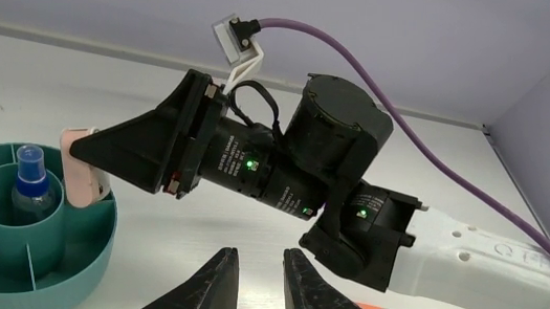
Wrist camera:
fingertip-to-teal divided pot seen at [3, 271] distance (mm) = 306
hand lateral shift for the blue cap (mm) = left: 171
the blue cap camera range (mm) = 296
